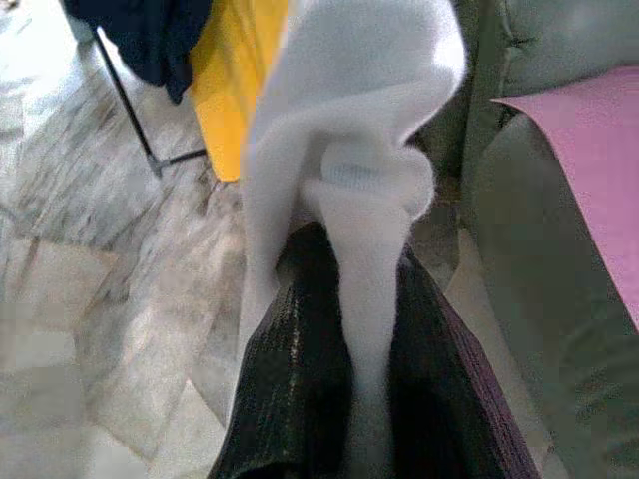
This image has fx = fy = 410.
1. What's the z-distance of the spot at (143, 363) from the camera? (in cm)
81.8 cm, roughly.
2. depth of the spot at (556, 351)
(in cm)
Roughly 46.6 cm from the viewpoint.
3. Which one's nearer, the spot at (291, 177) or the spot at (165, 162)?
The spot at (291, 177) is closest.
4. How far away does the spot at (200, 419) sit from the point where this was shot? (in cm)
It's 74.0 cm away.
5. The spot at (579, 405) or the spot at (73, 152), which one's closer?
The spot at (579, 405), by the look of it.
